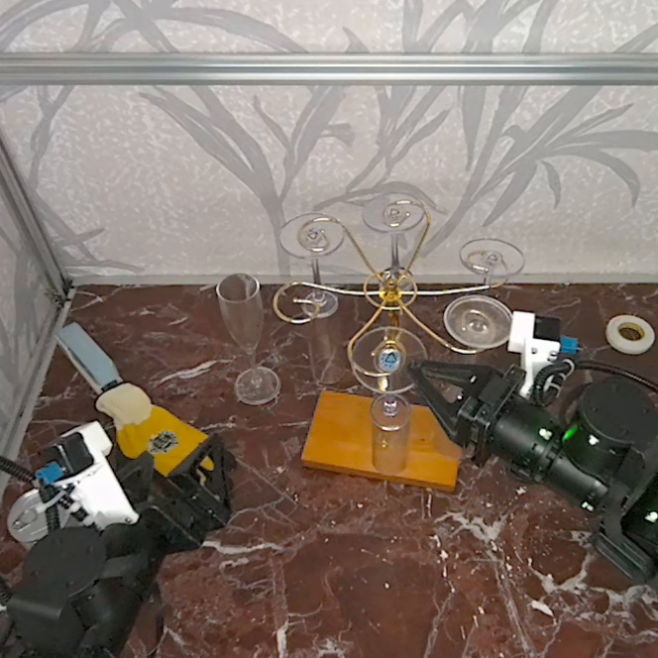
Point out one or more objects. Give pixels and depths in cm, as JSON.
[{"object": "back-right clear wine glass", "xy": [492, 261], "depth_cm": 80.0}, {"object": "back-left clear wine glass", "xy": [309, 241], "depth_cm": 79.6}, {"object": "back-centre clear wine glass", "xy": [388, 215], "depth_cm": 83.0}, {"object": "white tape roll", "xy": [626, 334], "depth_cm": 116.2}]
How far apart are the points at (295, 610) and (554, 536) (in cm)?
34.3
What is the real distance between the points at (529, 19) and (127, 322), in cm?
75.8
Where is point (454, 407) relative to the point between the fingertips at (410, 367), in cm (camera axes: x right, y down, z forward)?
3.6, 3.4, -4.8
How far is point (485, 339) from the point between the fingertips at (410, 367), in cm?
8.8
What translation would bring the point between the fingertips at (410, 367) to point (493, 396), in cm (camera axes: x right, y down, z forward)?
6.5, 2.3, -7.5
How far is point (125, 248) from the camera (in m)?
1.227
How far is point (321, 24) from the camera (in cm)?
94.4
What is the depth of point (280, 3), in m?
0.925
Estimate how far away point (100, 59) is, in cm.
96.3
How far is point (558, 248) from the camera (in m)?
1.239
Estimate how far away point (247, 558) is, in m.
0.928
